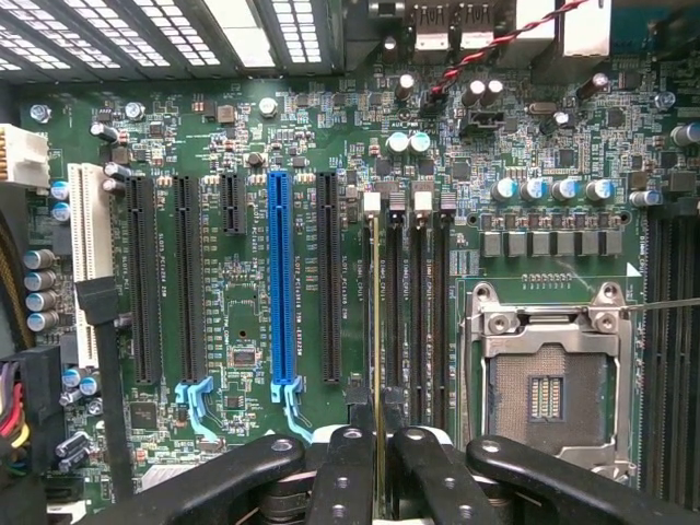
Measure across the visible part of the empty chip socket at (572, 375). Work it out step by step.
Physical span ≈ 7.5 cm
Opposite edges: (466, 375), (632, 375)
Span in the image = 632 - 466 = 166 px
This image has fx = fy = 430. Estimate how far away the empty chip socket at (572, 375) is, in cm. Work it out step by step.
Distance = focal length * physical span / span in the image = 430 * 7.5 / 166 = 19.4 cm
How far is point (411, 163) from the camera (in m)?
0.188
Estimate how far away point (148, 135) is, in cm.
18.9
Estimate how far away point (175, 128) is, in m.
0.189
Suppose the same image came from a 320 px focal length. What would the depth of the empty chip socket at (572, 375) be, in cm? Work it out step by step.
Distance = focal length * physical span / span in the image = 320 * 7.5 / 166 = 14.5 cm
